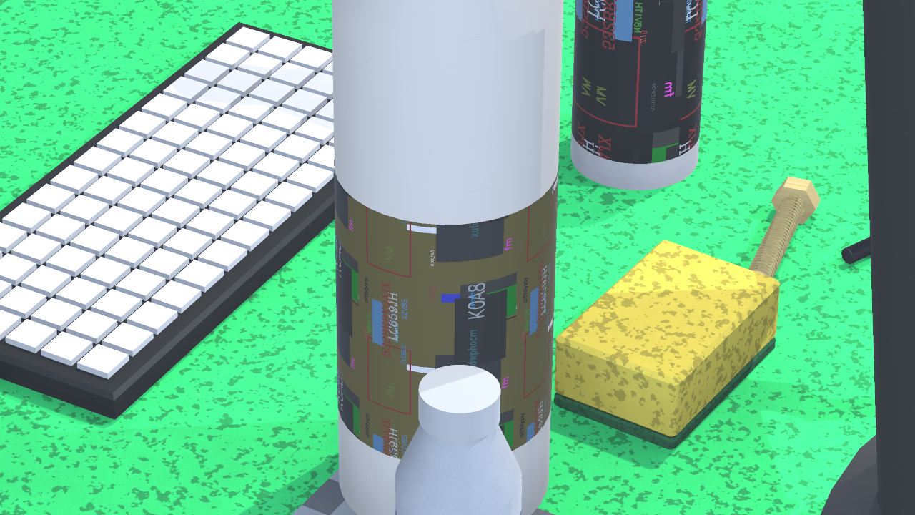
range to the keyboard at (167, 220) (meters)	1.46
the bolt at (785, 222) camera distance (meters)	1.47
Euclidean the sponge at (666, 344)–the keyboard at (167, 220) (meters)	0.26
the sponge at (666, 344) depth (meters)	1.35
